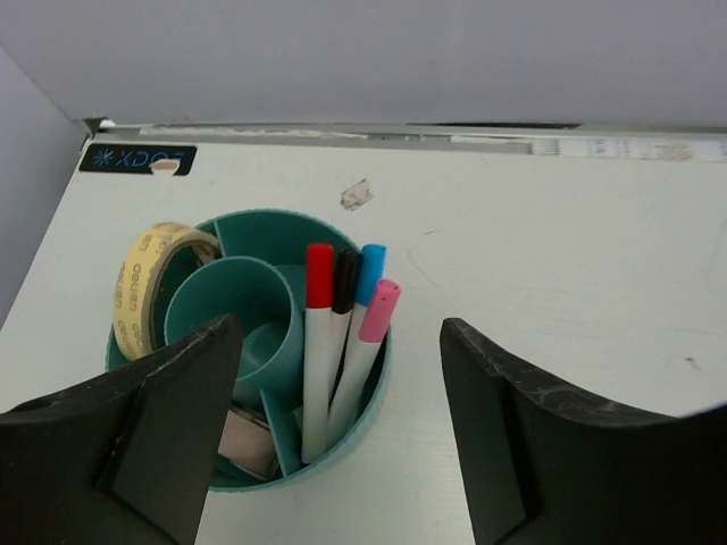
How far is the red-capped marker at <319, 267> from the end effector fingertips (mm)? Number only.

62

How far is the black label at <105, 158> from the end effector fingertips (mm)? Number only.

373

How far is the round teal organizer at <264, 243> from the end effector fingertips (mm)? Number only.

143

